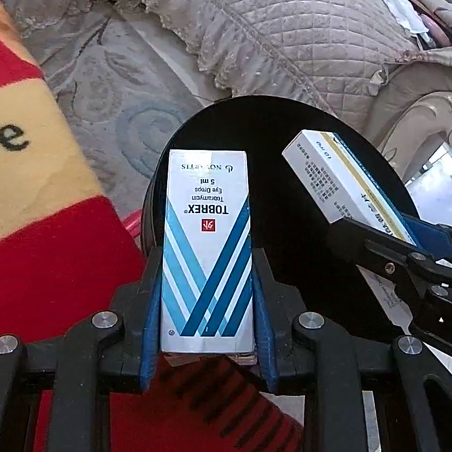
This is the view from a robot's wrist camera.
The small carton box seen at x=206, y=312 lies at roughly 4 inches from the camera.
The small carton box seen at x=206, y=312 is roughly 1 inch across.
